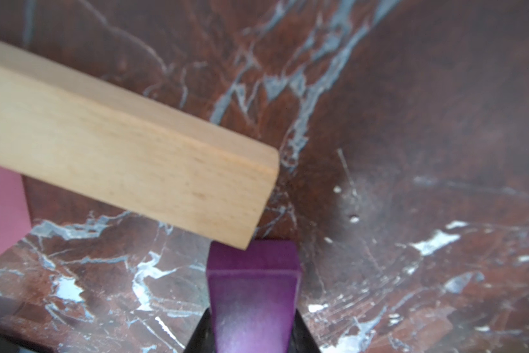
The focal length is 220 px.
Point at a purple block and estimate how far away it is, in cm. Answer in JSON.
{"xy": [254, 278], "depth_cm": 6.5}
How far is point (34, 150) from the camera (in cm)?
5.2
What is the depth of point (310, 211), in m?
0.069
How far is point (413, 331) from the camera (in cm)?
9.4
